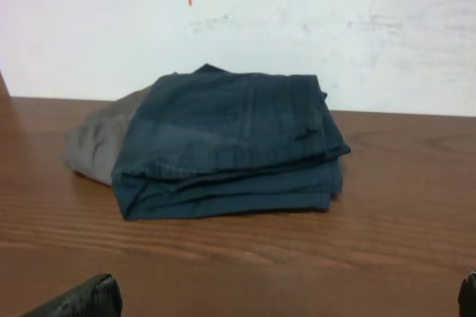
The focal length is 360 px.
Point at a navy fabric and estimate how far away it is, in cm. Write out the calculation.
Pixel: (234, 147)
Opposite edges: (124, 144), (340, 135)
Size in the image = √((340 - 124)² + (144 - 135)²) = 216 px
True size ≈ 24.0 cm
Depth = focal length · true size / size in the image = 360 · 24.0 / 216 = 40.0 cm
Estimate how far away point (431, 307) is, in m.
0.284
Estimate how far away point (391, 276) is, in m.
0.310
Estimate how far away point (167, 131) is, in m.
0.412
